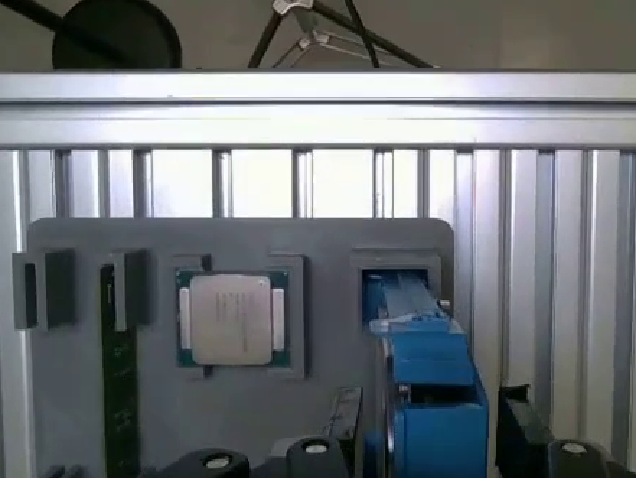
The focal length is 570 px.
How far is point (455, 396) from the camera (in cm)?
13.0
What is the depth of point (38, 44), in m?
1.105
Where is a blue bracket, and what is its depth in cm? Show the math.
Pixel: (439, 410)
Opposite edges: (391, 401), (482, 389)
Size in pixels = sqrt((482 - 391)^2 + (401 - 389)^2) = 92 px
True size: about 2.1 cm
Depth = focal length * true size / size in pixels = 570 * 2.1 / 92 = 13.0 cm
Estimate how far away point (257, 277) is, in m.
0.262
